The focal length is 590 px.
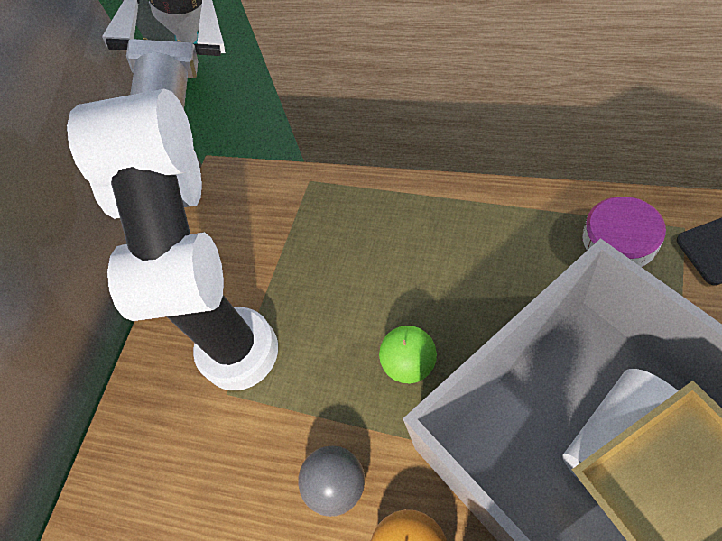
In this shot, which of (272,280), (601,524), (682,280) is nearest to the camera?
(601,524)

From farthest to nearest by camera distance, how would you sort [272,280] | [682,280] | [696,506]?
[272,280] → [682,280] → [696,506]

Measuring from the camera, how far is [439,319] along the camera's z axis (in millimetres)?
690

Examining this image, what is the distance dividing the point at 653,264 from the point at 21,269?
2.280 feet

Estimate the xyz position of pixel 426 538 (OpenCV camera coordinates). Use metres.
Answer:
(0.058, 0.238, 0.521)

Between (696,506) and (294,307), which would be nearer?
(696,506)

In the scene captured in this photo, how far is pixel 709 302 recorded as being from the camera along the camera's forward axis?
64.6 cm

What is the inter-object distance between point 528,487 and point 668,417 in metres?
0.155

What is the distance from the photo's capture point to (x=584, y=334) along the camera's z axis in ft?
2.127

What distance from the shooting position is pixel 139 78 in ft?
1.905

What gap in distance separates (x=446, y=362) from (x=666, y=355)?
225mm

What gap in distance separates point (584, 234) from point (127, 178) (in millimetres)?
501

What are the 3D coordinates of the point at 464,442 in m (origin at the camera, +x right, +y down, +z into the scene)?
(0.108, 0.180, 0.614)

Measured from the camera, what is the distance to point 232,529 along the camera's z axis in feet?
2.016

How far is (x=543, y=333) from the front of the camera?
2.072ft

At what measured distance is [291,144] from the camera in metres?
1.734

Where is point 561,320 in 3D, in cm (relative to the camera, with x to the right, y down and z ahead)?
(22.2, 5.5, 65.1)

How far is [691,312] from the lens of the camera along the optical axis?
52.2 centimetres

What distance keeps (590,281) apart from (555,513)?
0.775 ft

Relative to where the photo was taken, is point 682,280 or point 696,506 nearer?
point 696,506

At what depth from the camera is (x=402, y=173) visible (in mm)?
806

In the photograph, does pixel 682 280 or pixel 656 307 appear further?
pixel 682 280

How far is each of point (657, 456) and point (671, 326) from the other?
0.433ft
